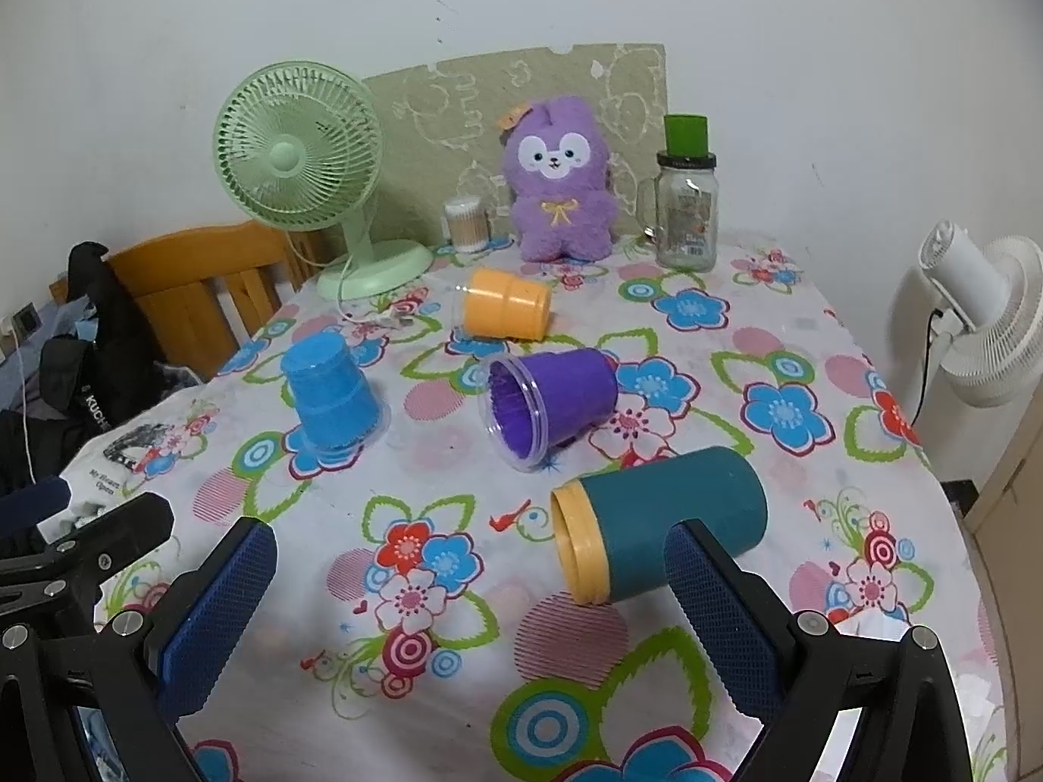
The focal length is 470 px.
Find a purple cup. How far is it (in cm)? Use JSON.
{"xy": [542, 398], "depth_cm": 27.6}
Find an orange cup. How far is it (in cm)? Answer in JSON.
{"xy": [504, 306], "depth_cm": 40.9}
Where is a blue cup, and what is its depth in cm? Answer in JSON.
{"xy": [336, 401], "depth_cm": 33.5}
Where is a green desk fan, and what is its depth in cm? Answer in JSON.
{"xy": [298, 142], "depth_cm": 43.7}
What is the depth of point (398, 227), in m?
0.707
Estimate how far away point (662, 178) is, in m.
0.465
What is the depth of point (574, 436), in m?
0.328
